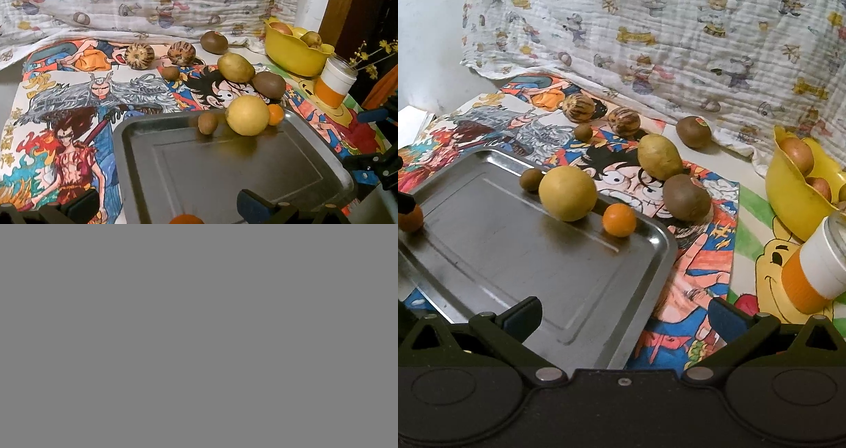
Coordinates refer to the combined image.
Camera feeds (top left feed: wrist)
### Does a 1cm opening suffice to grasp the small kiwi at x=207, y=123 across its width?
no

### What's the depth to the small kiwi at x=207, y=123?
271mm

